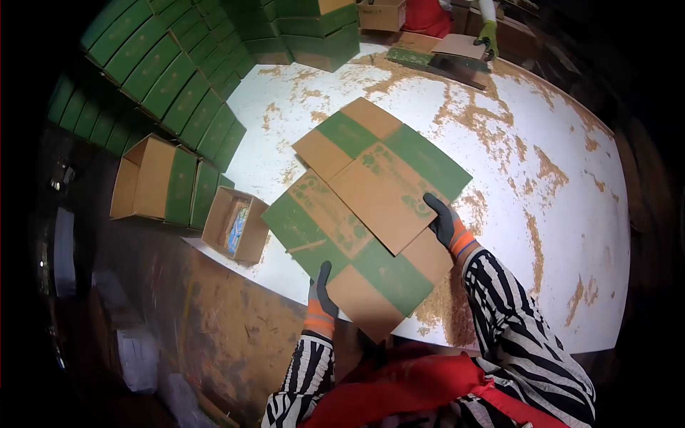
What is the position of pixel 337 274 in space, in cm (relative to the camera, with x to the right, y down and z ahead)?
(-6.0, 12.3, 48.6)

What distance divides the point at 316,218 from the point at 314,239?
0.052m

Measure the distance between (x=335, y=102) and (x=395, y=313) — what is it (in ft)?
2.371

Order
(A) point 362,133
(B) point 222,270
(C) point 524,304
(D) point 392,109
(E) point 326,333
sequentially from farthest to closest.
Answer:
(B) point 222,270
(D) point 392,109
(A) point 362,133
(E) point 326,333
(C) point 524,304

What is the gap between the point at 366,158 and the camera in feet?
1.810

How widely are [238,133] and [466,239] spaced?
0.833 metres

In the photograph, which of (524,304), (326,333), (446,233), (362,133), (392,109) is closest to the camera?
(524,304)

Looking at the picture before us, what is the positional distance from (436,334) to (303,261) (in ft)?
1.312

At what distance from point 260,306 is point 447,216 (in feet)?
4.742

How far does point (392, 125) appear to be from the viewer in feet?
1.892

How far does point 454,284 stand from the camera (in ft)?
1.725

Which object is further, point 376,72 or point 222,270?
point 222,270

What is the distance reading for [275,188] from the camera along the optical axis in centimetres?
65.1

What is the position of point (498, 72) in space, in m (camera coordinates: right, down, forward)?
(0.644, -0.710, 0.730)

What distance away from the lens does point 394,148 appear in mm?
550

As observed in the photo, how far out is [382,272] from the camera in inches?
18.99

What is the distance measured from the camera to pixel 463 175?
0.496 m

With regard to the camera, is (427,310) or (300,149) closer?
(427,310)

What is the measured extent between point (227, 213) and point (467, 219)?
72.4 cm

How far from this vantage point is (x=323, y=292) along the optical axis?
45.3 centimetres

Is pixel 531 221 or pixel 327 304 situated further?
pixel 531 221

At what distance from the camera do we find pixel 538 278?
519 millimetres

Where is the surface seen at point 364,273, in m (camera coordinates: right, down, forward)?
(0.001, 0.120, 0.486)
